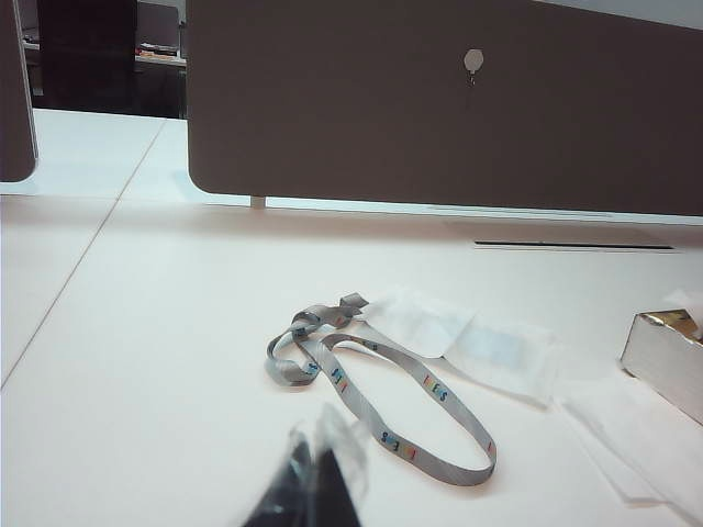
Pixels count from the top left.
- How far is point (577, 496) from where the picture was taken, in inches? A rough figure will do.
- About 13 in.
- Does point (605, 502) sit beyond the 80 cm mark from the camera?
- No.
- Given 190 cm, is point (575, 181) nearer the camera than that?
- Yes.
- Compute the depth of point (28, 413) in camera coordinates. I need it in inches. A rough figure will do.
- About 13 in.
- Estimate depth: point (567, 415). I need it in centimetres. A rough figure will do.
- About 40 cm.
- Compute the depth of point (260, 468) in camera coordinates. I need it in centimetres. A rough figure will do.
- About 31 cm.
